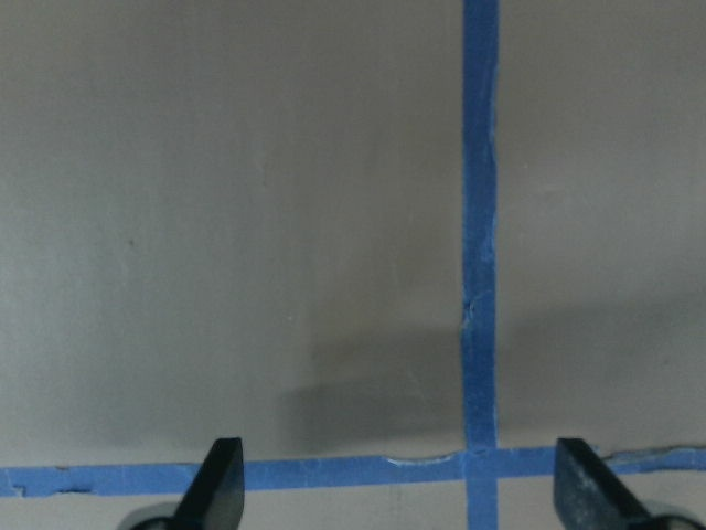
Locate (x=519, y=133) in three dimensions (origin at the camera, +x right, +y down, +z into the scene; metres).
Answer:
(0.047, -0.039, 0.148)

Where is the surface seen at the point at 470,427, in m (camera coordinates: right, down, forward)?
(0.036, 0.051, 0.161)

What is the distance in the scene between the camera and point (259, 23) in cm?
14.3

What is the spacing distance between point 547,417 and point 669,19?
123mm

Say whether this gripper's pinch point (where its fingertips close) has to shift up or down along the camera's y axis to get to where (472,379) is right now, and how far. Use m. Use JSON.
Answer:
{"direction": "up", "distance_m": 0.023}

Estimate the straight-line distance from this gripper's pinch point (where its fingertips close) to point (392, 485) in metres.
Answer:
0.013

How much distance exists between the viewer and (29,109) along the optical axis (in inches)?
5.71

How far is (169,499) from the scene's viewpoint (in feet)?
0.535

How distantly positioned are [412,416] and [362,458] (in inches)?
0.82

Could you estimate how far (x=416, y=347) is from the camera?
157 millimetres

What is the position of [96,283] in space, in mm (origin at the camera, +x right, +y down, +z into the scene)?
(-77, 5, 153)

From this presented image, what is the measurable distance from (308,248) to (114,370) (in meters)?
0.071

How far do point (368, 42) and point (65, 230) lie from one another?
103 mm

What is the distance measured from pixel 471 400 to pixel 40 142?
0.489 ft

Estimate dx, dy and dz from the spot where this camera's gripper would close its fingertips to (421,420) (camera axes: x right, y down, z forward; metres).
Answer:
(0.008, -0.009, 0.001)

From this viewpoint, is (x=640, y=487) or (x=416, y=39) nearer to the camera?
(x=416, y=39)

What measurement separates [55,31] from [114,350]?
0.304 feet

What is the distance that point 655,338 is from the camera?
0.158m

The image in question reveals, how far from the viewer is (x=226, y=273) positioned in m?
0.153

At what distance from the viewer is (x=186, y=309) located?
15.4 centimetres

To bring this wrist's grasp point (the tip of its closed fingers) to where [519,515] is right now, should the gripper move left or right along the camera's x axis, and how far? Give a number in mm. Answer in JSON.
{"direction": "right", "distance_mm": 41}

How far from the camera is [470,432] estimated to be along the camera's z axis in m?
0.162

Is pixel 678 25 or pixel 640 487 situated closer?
pixel 678 25

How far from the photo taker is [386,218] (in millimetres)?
151
